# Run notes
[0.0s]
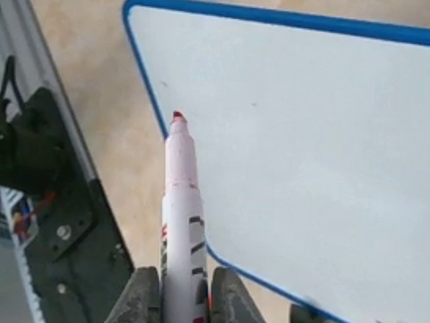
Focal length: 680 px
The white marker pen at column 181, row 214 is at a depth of 15.3 cm.
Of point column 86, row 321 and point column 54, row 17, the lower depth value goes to point column 86, row 321.
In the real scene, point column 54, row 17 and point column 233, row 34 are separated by 49.9 cm, point to point.
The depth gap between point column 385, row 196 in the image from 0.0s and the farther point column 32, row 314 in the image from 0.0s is 32.7 cm.
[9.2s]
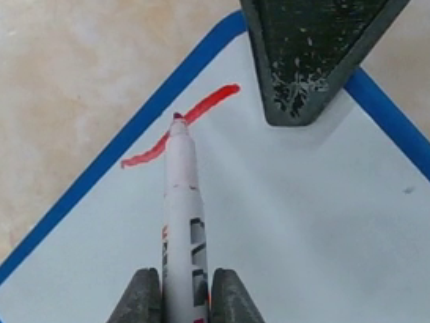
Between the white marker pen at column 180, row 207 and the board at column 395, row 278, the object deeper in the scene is the board.
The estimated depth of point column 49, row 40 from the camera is 35.1 cm.
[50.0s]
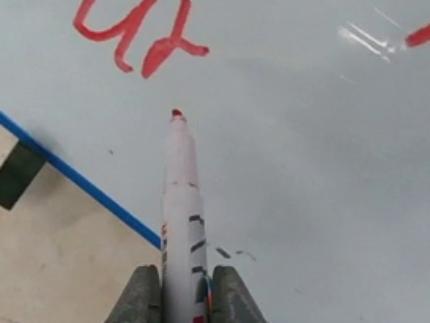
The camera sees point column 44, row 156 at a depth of 26.3 cm.
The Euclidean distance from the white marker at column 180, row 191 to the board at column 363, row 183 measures 8.5 cm.
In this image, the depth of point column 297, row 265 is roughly 25.8 cm.
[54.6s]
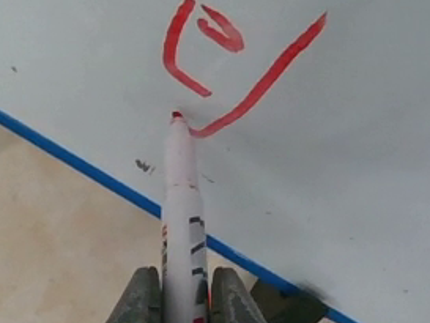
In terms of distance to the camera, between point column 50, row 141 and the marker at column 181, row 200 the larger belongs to point column 50, row 141.
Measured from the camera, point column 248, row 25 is 16.6 cm away.
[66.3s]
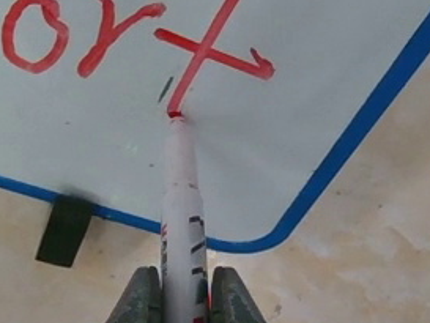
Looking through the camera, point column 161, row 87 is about 17.9 cm away.
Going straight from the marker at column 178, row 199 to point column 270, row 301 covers 12.4 cm.
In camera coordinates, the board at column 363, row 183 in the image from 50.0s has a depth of 22.1 cm.
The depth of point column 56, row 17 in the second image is 35.3 cm.
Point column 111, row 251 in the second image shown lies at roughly 25.5 cm from the camera.
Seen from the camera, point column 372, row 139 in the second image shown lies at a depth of 18.4 cm.
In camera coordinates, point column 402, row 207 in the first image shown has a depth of 32.7 cm.
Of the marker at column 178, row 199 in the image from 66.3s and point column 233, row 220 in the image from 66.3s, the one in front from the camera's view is the marker at column 178, row 199 in the image from 66.3s.
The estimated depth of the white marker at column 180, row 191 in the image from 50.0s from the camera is 15.8 cm.
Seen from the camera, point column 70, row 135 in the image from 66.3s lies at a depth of 20.1 cm.
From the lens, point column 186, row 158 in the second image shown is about 17.0 cm away.
